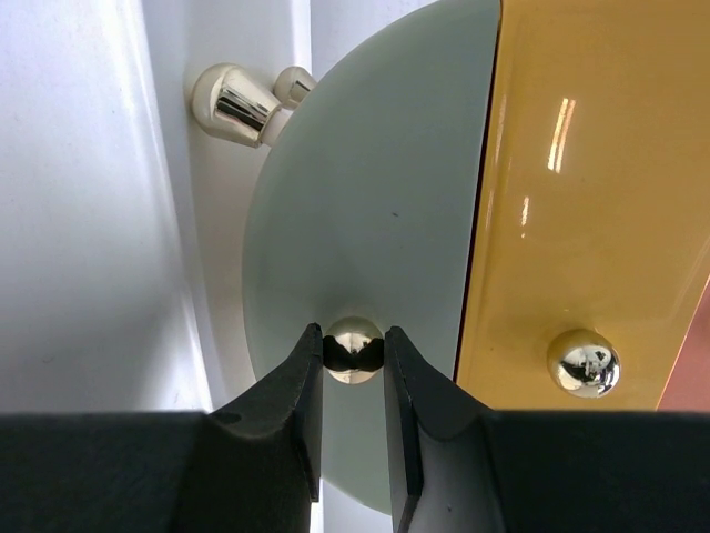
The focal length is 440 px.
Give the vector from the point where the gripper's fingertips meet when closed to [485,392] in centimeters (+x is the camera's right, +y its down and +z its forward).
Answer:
(4.9, 2.4, 1.5)

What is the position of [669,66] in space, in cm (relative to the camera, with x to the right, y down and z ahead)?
(8.5, -5.7, 12.0)

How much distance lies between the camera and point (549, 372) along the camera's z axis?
0.507 feet

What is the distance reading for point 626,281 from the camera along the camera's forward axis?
0.145m

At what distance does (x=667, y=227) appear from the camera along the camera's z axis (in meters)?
0.137

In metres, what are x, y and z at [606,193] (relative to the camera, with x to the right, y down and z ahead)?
(0.075, -0.024, 0.133)

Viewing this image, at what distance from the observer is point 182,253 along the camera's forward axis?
14.7 cm

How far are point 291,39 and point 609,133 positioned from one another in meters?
0.235

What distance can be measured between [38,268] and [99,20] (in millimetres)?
59

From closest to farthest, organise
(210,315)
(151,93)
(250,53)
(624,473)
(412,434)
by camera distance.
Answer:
(624,473) → (412,434) → (151,93) → (210,315) → (250,53)

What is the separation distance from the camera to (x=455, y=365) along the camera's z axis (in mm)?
161

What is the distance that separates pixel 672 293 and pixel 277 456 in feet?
0.478

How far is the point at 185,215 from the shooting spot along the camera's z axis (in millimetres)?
149

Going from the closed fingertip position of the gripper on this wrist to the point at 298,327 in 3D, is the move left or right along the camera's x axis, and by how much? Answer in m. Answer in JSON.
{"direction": "left", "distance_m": 0.021}

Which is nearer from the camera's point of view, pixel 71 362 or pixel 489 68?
pixel 71 362

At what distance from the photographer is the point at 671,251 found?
0.140 m

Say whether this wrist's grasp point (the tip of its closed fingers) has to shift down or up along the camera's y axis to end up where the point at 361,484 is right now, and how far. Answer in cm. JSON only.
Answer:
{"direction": "down", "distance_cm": 7.2}

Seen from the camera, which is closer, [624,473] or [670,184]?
[624,473]

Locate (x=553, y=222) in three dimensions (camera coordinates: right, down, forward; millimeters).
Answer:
(60, -16, 138)

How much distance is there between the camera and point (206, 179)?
16.6 centimetres

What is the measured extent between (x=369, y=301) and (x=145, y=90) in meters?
0.093

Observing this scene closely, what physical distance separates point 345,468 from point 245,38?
0.657 ft

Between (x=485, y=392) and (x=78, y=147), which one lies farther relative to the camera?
(x=485, y=392)

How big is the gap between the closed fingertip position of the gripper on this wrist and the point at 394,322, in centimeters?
1.6

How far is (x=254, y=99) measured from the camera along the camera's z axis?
0.532 feet

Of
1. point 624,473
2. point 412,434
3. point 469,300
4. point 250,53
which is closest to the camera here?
point 624,473

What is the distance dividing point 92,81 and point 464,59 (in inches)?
3.73
